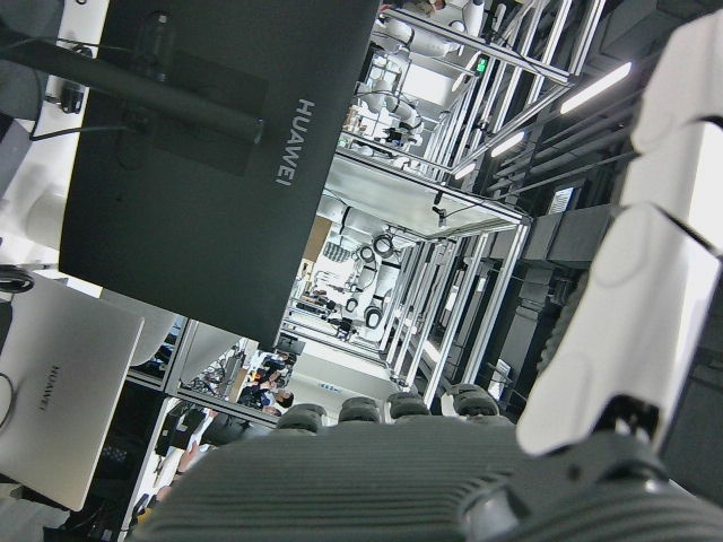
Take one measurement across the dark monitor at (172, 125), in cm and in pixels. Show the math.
Real size ≈ 31.4 cm
Opposite edges: (88, 99), (325, 173)
Apparent size = √((325 − 88)² + (173 − 99)²) = 248 px
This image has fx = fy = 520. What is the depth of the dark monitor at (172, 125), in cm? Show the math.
Depth = focal length × real size ÷ apparent size = 520 × 31.4 ÷ 248 = 65.8 cm
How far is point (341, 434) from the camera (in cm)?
10.2
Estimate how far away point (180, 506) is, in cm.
8.6
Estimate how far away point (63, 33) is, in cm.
71.6
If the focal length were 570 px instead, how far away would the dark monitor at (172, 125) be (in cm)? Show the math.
Depth = focal length × real size ÷ apparent size = 570 × 31.4 ÷ 248 = 72.2 cm
